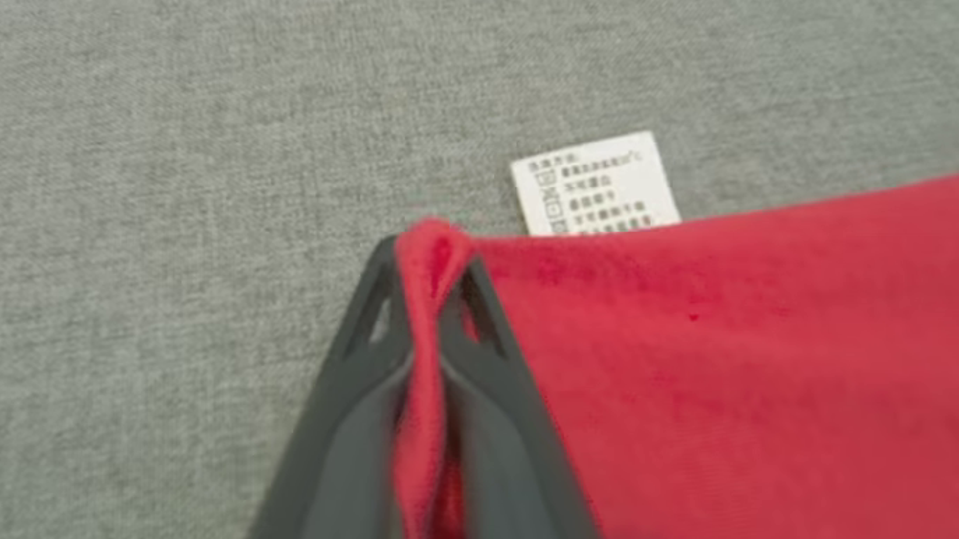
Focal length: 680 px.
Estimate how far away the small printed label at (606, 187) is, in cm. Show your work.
Physical size ≈ 2.6 cm
Opposite edges: (520, 206), (666, 175)
Size in the image = √((666 - 520)² + (206 - 175)²) = 149 px
Distance = focal length × physical size / size in the image = 680 × 2.6 / 149 = 11.9 cm
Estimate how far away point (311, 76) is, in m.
0.14
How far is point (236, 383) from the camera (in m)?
0.10
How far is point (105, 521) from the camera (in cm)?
9.6
